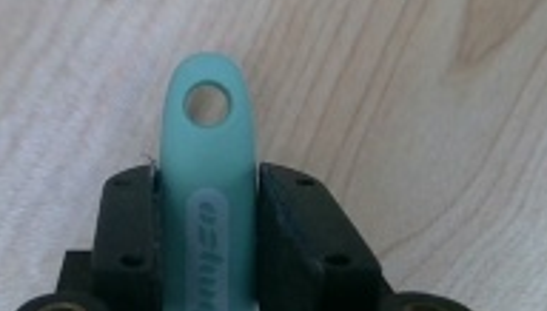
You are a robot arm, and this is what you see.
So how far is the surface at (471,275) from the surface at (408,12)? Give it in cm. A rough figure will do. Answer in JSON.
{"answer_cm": 5}

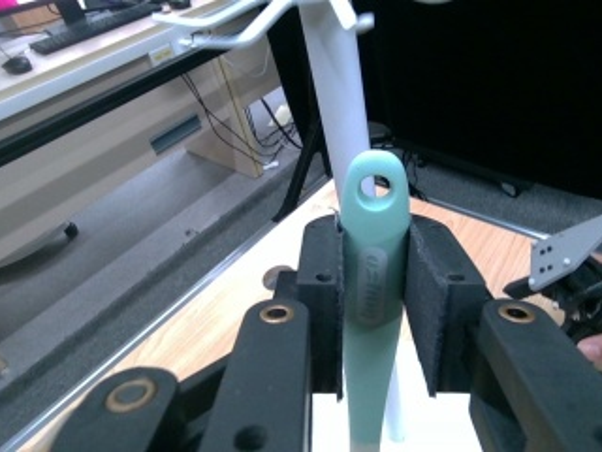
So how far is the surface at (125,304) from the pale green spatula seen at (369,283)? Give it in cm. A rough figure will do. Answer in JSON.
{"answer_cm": 156}

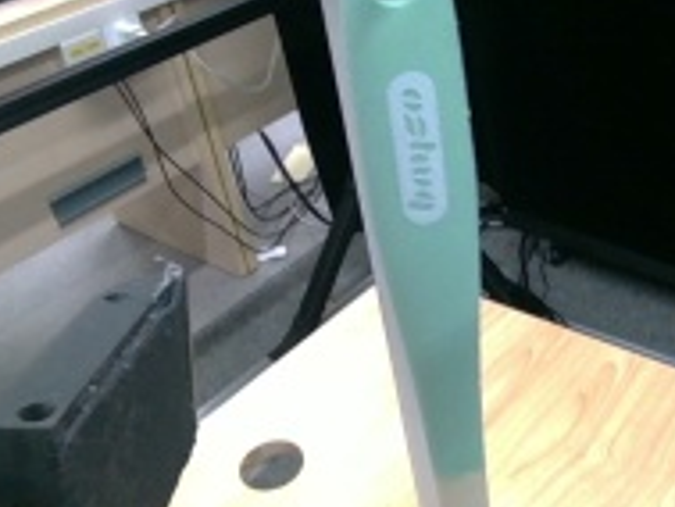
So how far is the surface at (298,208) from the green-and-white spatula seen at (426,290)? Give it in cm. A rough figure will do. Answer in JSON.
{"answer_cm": 203}

